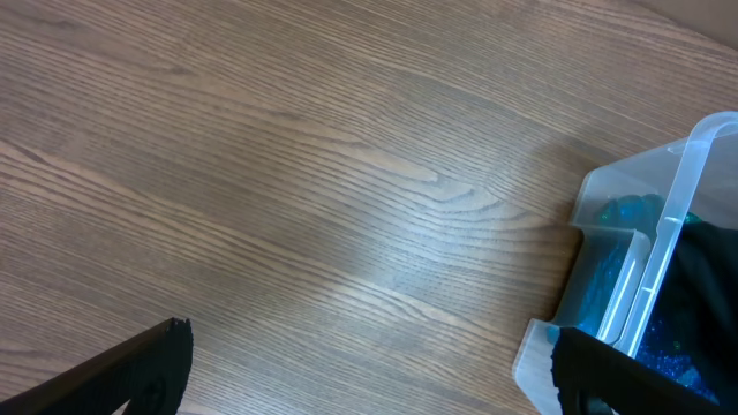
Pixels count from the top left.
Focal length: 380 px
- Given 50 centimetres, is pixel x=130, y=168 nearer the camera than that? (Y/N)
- Y
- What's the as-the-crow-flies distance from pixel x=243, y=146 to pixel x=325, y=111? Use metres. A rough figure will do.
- 0.08 metres
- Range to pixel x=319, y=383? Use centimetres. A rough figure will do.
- 35 centimetres
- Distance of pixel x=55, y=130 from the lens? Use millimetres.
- 338 millimetres
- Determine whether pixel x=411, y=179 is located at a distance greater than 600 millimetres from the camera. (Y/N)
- N
